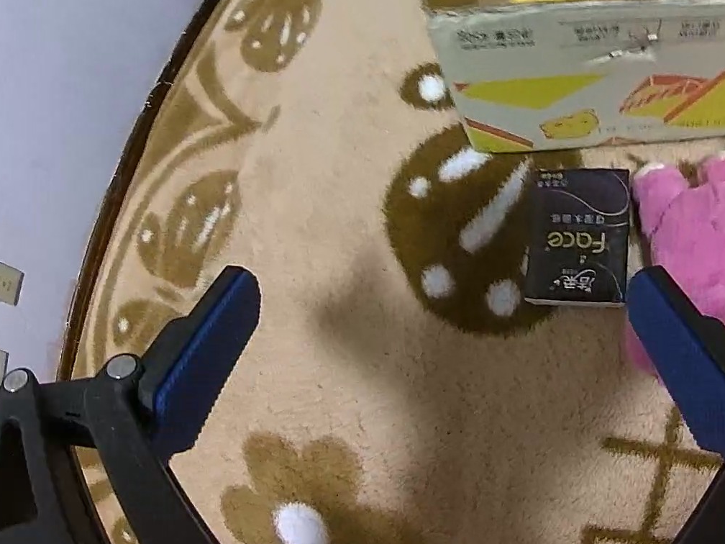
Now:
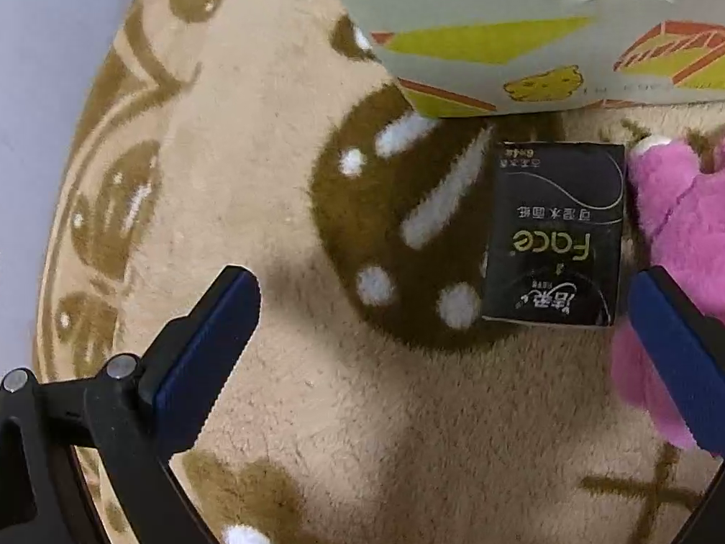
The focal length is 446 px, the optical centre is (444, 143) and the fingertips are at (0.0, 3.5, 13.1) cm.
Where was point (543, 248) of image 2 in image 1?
[570, 244]
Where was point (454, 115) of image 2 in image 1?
[501, 151]
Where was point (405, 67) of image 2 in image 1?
[473, 109]
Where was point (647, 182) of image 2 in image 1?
[646, 195]
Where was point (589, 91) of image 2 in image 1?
[602, 130]
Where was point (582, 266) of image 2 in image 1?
[599, 257]
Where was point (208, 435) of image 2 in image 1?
[274, 417]
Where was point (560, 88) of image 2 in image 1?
[581, 128]
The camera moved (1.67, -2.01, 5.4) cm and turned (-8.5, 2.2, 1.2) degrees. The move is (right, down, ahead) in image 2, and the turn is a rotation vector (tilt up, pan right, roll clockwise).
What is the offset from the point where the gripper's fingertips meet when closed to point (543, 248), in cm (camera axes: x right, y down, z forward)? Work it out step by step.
Same point in image 1: (570, 244)
Lens distortion: small
Corrected for the turn = (570, 244) rotated by (8.5, -2.2, -1.2) degrees = (551, 173)
Disparity in y = 173 - 248 = -75 px
Pixels from centre = 173 - 143 = 30 px
Depth = (focal length · move down - pixels from centre · move ahead) / disparity = (446 · (-2.01) - 30 · 5.4) / (-75) = (-896.46 - 162) / (-75) = -1058.46 / (-75) = 14.1 cm
Right of the camera = (x - centre x) · depth / focal length = (543 - 444) · 14.1 / 446 = 3.1 cm
Down from the camera = (y - centre y) · depth / focal length = (248 - 143) · 14.1 / 446 = 3.3 cm
From the fingertips = (right, down, depth) - fingertips = (3.1, 3.3, 14.1) - (0.0, 3.5, 13.1) = (3.1, -0.2, 1.0) cm
Between the fingers? maybe
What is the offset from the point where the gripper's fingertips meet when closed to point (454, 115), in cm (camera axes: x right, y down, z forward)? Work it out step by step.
Same point in image 1: (501, 151)
Lens distortion: small
Corrected for the turn = (501, 151) rotated by (8.5, -2.2, -1.2) degrees = (484, 84)
Disparity in y = 84 - 115 = -31 px
Pixels from centre = 84 - 143 = -59 px
Depth = (focal length · move down - pixels from centre · move ahead) / disparity = (446 · (-2.01) - (-59) · 5.4) / (-31) = (-896.46 - (-318.6)) / (-31) = -577.86 / (-31) = 18.6 cm
Right of the camera = (x - centre x) · depth / focal length = (454 - 444) · 18.6 / 446 = 0.4 cm
Down from the camera = (y - centre y) · depth / focal length = (115 - 143) · 18.6 / 446 = -1.2 cm
From the fingertips = (right, down, depth) - fingertips = (0.4, -1.2, 18.6) - (0.0, 3.5, 13.1) = (0.4, -4.7, 5.5) cm
Between the fingers? no
